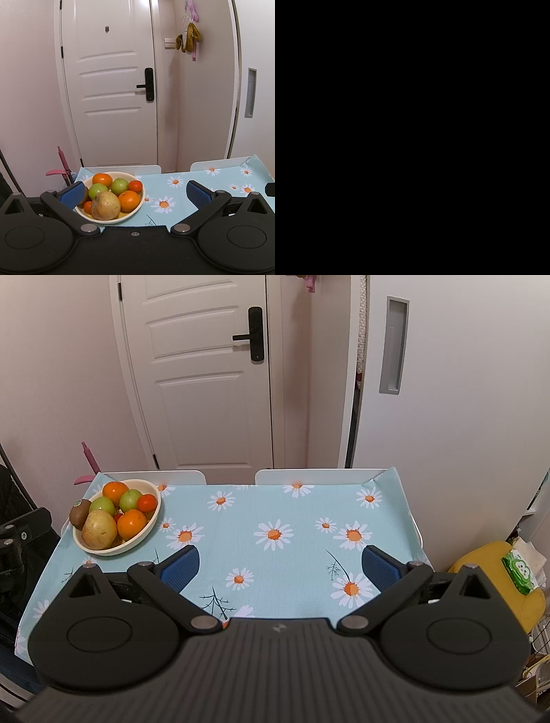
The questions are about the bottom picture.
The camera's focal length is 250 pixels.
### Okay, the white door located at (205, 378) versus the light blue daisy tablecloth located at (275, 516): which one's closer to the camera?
light blue daisy tablecloth

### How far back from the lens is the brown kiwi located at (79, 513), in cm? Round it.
37

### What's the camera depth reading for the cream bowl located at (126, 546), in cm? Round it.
36

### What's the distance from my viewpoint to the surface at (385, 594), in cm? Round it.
7

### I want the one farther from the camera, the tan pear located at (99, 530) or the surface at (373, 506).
surface at (373, 506)

